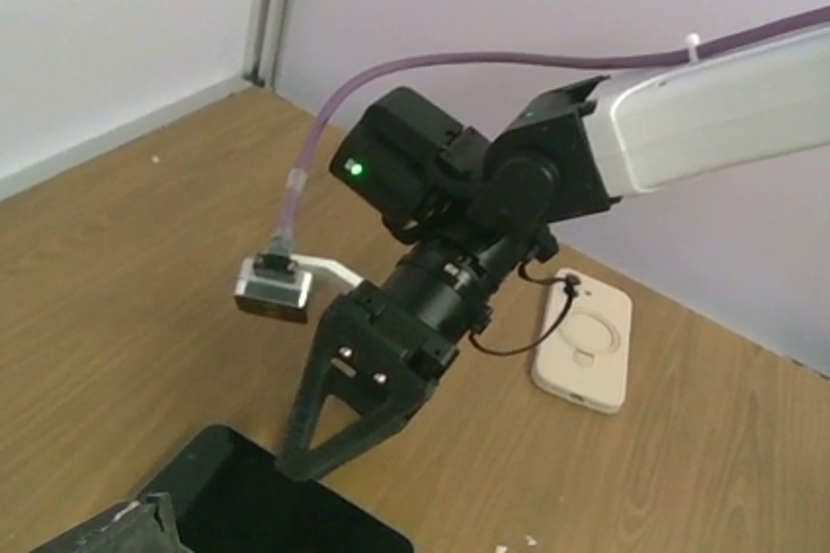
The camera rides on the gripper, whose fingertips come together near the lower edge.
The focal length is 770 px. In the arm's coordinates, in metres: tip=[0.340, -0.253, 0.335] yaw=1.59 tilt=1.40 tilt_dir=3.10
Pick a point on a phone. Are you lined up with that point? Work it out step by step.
Phone: pixel (288, 540)
Going straight down, the gripper lands: below the image
Offset right in the image ≈ -0.034 m
Offset up in the image ≈ 0.198 m
Image right, in the arm's axes = (cos(yaw), sin(yaw)) = (cos(1.59), sin(1.59)) = (-0.019, 1.000)
Image up, in the arm's axes = (-sin(yaw), cos(yaw)) = (-1.000, -0.019)
Move = offset right · image right + offset up · image up = -0.034 · (-0.019, 1.000) + 0.198 · (-1.000, -0.019) = (-0.197, -0.038) m
Goal = tip + move = (0.340, -0.253) + (-0.197, -0.038) = (0.143, -0.291) m
Distance to move = √((-0.197)² + (-0.038)²) = 0.201 m
Lined up (within 0.02 m)? 0.201 ≥ 0.02, so no
